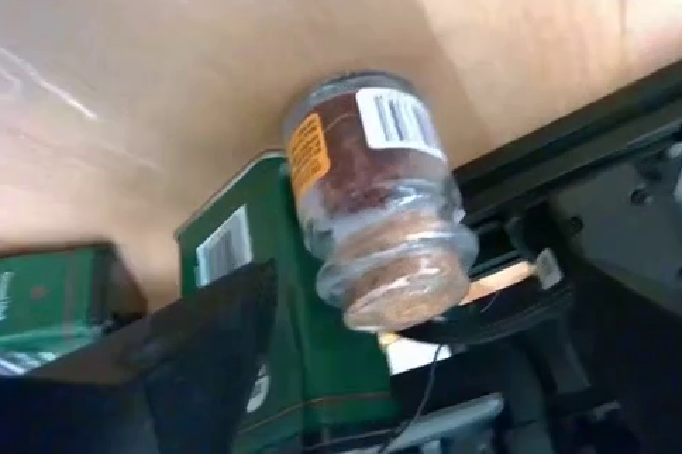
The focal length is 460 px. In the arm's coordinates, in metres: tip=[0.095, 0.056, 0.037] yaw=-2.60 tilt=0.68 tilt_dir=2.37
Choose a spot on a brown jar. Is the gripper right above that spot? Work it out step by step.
Brown jar: at (378, 200)
Where the gripper would land: (432, 278)
Error right in the image ≈ -0.010 m
Error up in the image ≈ 0.014 m
Image right, in the arm's axes = (cos(yaw), sin(yaw)) = (cos(-2.60), sin(-2.60)) = (-0.857, -0.516)
Image up, in the arm's axes = (-sin(yaw), cos(yaw)) = (0.516, -0.857)
Move = error right * image right + error up * image up = -0.010 * (-0.857, -0.516) + 0.014 * (0.516, -0.857) = (0.016, -0.007) m
Goal = tip + move = (0.095, 0.056) + (0.016, -0.007) = (0.111, 0.049) m
Length of the move = sqrt(0.016^2 + (-0.007)^2) = 0.017 m
Lined up (within 0.02 m)? 0.017 < 0.02, so yes
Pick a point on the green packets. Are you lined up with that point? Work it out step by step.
Green packets: at (313, 348)
Where the gripper would land: (432, 278)
Error right in the image ≈ -0.031 m
Error up in the image ≈ -0.011 m
Image right, in the arm's axes = (cos(yaw), sin(yaw)) = (cos(-2.60), sin(-2.60)) = (-0.857, -0.516)
Image up, in the arm's axes = (-sin(yaw), cos(yaw)) = (0.516, -0.857)
Move = error right * image right + error up * image up = -0.031 * (-0.857, -0.516) + (-0.011) * (0.516, -0.857) = (0.021, 0.025) m
Goal = tip + move = (0.095, 0.056) + (0.021, 0.025) = (0.116, 0.081) m
Length of the move = sqrt(0.021^2 + 0.025^2) = 0.033 m
Lined up (within 0.02 m)? 0.033 >= 0.02, so no
